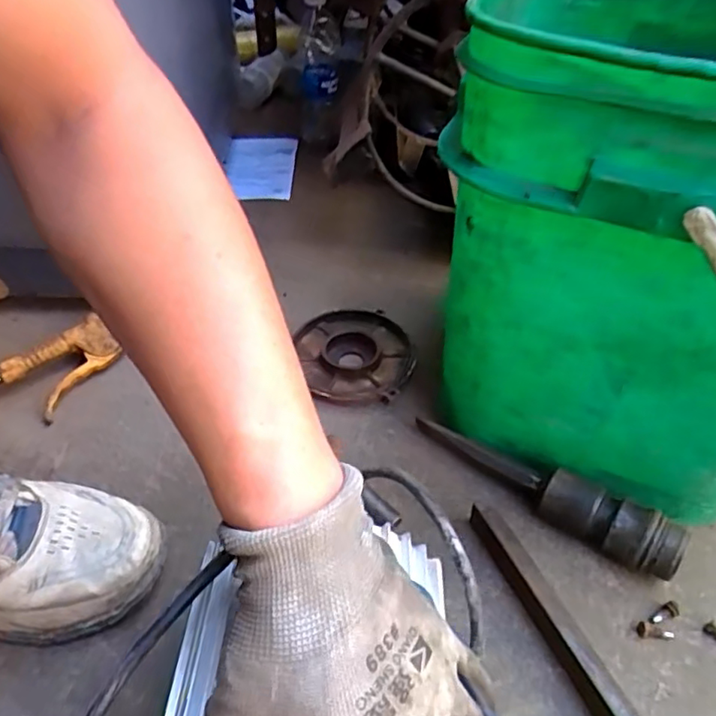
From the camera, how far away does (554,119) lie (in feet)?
0.944

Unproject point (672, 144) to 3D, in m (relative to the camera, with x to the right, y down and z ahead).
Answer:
(0.139, -0.095, 0.264)

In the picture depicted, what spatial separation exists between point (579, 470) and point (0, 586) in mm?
419

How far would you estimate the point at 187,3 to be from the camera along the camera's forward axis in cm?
95.6

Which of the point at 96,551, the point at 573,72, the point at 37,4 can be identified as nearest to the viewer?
the point at 37,4

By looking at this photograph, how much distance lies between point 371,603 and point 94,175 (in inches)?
7.77

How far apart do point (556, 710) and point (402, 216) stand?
612 mm

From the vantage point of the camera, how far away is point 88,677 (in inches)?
16.07

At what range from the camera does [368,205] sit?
84.4 centimetres

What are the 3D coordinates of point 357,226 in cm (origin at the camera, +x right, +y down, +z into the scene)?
(-0.1, -18.8, 85.2)

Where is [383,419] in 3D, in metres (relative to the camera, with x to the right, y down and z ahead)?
(0.025, 0.058, 0.565)

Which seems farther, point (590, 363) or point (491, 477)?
point (491, 477)

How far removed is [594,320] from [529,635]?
8.76 inches

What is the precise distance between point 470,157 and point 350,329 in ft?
1.045

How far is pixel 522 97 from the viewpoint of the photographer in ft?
0.940

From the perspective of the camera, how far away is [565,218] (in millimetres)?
315

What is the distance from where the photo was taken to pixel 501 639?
41.1 cm

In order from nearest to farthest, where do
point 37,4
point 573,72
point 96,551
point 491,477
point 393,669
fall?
point 37,4, point 393,669, point 573,72, point 96,551, point 491,477

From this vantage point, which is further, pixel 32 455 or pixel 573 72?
pixel 32 455

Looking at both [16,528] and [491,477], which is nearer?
[16,528]

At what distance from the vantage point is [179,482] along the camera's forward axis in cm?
52.4

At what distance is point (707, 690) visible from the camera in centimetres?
37.6

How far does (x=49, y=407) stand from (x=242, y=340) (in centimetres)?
42.5
